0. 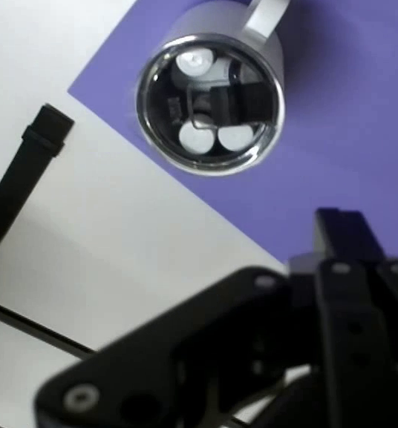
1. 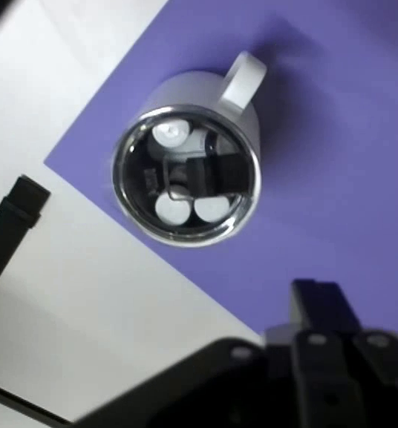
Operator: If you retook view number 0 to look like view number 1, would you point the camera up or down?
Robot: Up
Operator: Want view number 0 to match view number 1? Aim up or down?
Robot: Up
